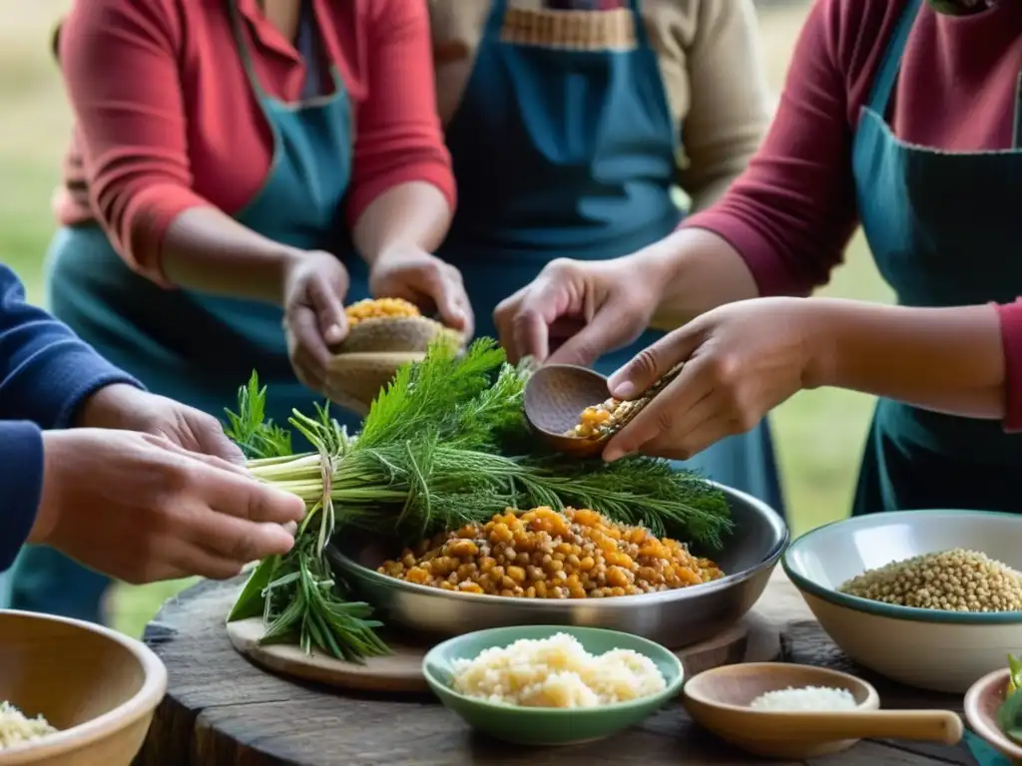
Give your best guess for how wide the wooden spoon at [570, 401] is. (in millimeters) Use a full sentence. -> The estimated width of the wooden spoon at [570, 401] is 74mm.
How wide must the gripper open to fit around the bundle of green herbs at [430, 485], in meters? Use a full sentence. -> Side to side, the width of the bundle of green herbs at [430, 485] is about 0.214m.
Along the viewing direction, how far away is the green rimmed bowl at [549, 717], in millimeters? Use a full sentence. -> Measured from the camera, the green rimmed bowl at [549, 717] is 1292mm away.
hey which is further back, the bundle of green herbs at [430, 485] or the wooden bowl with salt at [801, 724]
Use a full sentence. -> Of the pair the bundle of green herbs at [430, 485] and the wooden bowl with salt at [801, 724], the one farther out is the bundle of green herbs.
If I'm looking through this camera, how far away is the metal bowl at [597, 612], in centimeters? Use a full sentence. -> The estimated depth of the metal bowl at [597, 612] from the camera is 140.6cm.
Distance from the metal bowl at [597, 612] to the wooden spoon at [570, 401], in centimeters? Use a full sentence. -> The metal bowl at [597, 612] lies at a distance from the wooden spoon at [570, 401] of about 31.8cm.
